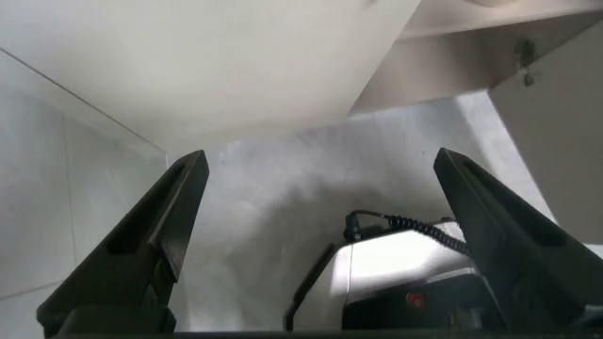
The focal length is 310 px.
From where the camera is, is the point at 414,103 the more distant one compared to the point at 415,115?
no
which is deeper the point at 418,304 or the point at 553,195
the point at 553,195
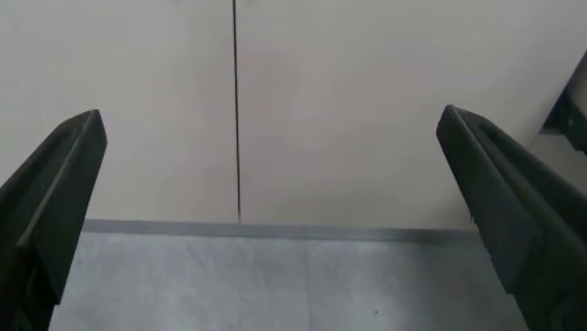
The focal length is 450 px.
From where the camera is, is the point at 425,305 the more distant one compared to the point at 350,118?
yes
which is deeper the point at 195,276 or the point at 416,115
the point at 195,276
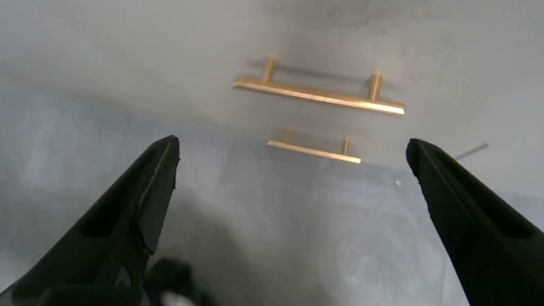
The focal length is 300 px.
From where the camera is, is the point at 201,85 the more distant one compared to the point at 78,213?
no
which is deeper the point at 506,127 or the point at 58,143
the point at 58,143
